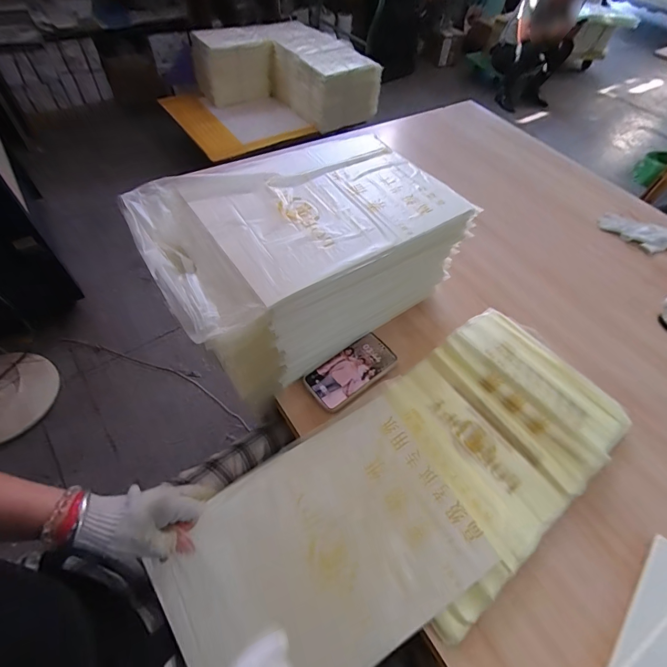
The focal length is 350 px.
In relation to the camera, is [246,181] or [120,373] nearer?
[246,181]

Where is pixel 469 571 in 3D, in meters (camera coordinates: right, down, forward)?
(0.171, 0.301, 0.448)

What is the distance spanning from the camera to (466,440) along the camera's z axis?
0.559m

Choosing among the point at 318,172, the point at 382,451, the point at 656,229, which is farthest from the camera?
the point at 656,229

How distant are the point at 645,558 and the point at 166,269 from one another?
0.743 metres

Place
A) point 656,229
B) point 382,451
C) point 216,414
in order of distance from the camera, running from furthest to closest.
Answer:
point 216,414 → point 656,229 → point 382,451

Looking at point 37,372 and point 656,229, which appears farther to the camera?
point 37,372

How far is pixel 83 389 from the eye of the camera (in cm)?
141.5

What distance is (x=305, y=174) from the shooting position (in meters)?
0.567

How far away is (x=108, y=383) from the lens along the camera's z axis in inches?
56.61

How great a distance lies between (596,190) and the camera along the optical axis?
1.019 meters

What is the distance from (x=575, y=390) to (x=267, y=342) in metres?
0.541

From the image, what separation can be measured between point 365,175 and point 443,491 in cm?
50.0

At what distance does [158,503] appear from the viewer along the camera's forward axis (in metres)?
0.379

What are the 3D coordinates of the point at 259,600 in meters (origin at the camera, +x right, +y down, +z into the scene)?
(-0.085, 0.305, 0.406)

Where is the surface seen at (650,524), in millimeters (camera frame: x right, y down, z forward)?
(461, 279, 516)

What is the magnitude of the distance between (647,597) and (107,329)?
5.866 ft

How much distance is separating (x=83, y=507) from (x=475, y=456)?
50.9cm

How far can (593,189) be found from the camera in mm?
1022

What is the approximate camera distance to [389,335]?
68.0 centimetres

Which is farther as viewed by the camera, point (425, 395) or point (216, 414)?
point (216, 414)

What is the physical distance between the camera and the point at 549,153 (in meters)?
1.137

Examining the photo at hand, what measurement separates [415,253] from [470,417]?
10.98 inches
